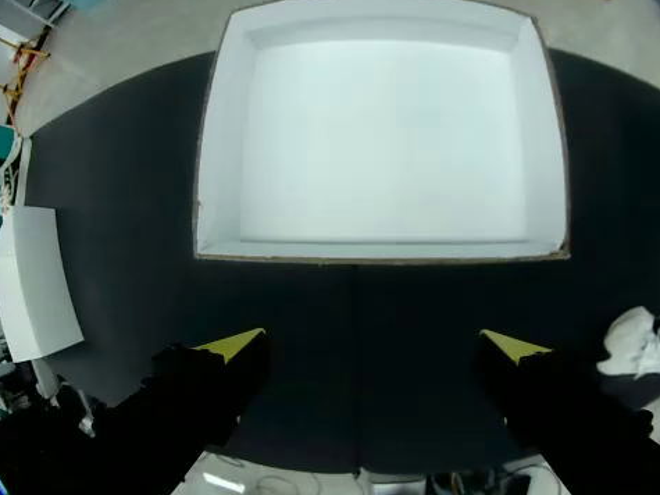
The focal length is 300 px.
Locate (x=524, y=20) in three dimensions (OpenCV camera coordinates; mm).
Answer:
(220, -269, 210)

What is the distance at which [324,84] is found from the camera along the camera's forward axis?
34.0 centimetres

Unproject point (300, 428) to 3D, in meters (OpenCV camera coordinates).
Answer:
(-0.054, 0.276, 0.387)

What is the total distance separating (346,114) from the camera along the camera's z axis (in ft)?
1.110

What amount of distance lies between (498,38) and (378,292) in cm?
38.0

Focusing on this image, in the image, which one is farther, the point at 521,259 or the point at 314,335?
the point at 314,335

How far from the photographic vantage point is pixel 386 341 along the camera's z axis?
35.5 cm

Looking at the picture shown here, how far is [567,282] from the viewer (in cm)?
30.8

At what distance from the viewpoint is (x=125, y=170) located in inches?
15.97

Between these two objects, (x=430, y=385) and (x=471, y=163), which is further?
(x=430, y=385)

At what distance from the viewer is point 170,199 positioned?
1.282 feet

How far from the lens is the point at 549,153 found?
0.240 metres

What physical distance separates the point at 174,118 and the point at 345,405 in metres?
0.493

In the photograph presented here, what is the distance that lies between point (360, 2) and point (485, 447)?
2.157 feet

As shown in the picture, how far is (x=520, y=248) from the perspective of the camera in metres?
0.260

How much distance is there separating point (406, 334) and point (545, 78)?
0.353 m

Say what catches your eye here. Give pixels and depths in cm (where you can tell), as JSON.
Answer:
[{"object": "desk", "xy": [375, 301], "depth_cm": 35.3}, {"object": "sneaker", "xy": [646, 341]}, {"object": "white shoebox", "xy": [381, 257], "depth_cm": 25.7}]
